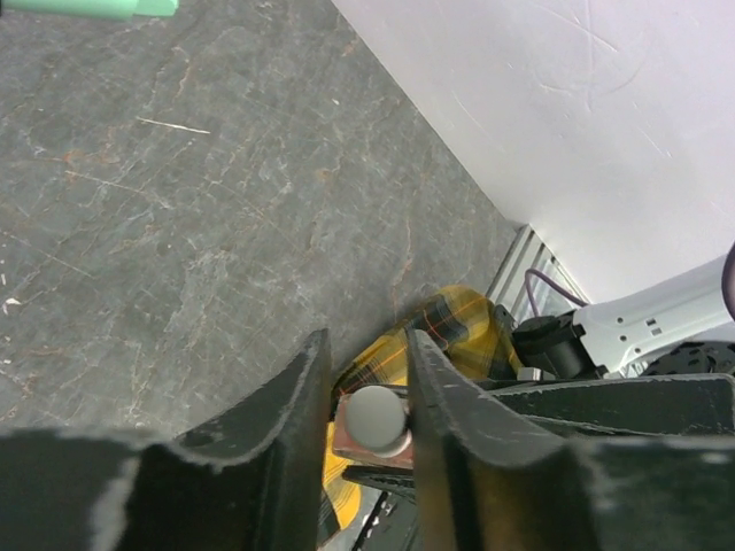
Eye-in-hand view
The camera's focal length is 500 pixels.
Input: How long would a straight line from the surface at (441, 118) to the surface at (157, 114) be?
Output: Approximately 45.1 cm
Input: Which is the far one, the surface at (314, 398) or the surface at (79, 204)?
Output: The surface at (79, 204)
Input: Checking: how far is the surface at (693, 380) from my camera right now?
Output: Approximately 15.7 cm
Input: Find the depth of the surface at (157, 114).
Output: Approximately 47.5 cm
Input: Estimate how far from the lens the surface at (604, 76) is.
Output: Approximately 65.1 cm
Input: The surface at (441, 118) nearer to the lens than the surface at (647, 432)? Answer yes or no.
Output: No
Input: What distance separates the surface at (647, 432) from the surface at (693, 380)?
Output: Approximately 2.2 cm
